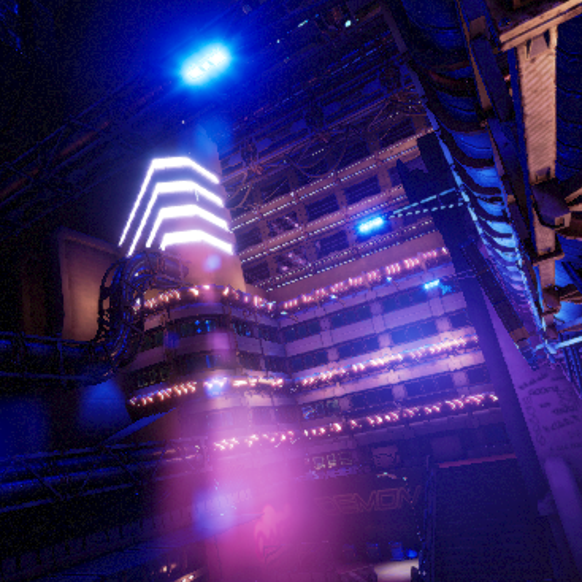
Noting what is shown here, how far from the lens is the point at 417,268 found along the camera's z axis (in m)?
46.9

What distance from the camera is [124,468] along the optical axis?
24.1 m

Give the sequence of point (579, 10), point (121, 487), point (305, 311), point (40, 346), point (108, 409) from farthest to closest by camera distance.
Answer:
point (305, 311) → point (108, 409) → point (40, 346) → point (121, 487) → point (579, 10)

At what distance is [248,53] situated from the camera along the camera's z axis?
68.1 ft

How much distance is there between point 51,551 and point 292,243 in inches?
1748

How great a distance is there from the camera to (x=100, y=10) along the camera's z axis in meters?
64.5

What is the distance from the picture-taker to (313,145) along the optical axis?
56890 millimetres

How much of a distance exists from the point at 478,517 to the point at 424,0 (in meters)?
33.6

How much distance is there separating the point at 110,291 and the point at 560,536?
96.9 feet

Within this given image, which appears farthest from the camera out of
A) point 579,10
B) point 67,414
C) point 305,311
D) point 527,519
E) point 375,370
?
point 305,311

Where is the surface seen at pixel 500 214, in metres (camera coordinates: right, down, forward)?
(5.00, -1.82, 13.55)

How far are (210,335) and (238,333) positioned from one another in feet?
14.0

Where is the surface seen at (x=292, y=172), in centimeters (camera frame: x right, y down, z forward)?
(-29, -1413, 6245)

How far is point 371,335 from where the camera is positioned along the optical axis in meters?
47.5

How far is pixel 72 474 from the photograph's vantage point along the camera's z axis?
69.9 feet

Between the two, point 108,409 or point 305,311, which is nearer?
point 108,409

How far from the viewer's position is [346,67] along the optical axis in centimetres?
5327

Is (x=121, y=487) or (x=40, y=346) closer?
(x=121, y=487)

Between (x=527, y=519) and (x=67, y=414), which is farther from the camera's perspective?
(x=67, y=414)

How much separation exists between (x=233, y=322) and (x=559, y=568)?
89.5ft

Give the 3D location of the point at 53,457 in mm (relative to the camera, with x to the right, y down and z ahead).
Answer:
(-11101, 7772, 21859)

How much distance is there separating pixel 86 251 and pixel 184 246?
8508 millimetres

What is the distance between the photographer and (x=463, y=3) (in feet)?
17.6
